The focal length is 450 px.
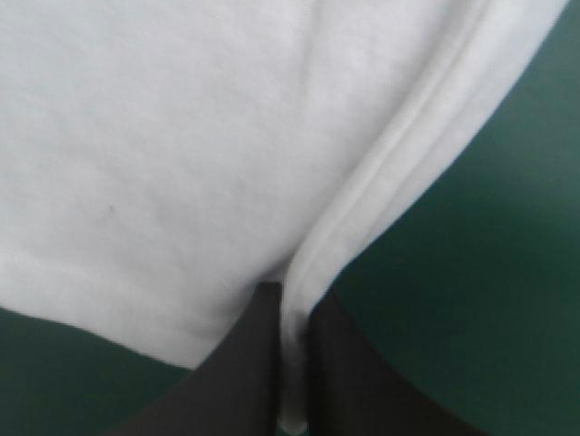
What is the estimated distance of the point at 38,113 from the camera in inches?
4.62

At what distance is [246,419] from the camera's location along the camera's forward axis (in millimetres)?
64

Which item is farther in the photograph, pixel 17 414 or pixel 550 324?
pixel 17 414

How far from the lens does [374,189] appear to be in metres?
0.102

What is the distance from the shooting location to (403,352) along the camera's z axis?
0.122 metres

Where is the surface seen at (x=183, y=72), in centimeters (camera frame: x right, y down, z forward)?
(-2.5, -3.4, 10.5)

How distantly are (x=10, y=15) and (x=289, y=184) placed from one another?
0.259 ft

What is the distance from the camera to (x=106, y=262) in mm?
130

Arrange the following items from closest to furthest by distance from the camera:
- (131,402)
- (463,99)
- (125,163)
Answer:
(463,99) → (125,163) → (131,402)

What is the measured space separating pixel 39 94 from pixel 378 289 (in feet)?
0.327

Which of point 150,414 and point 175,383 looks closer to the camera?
point 150,414

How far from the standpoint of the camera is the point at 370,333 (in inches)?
4.81

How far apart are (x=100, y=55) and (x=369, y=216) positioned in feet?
0.244

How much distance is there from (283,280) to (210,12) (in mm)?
66

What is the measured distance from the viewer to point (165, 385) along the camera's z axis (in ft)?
0.468

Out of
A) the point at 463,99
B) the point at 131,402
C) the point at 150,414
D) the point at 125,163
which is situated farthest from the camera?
the point at 131,402

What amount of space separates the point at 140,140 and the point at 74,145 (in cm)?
1.9

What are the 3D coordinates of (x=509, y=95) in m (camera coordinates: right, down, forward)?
(0.045, -0.025, 0.093)

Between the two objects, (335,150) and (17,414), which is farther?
(17,414)

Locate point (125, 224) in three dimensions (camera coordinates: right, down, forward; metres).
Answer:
(-0.045, 0.002, 0.124)

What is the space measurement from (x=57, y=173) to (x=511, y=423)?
0.138 metres

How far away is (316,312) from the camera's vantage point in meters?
0.102

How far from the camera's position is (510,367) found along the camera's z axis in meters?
0.117
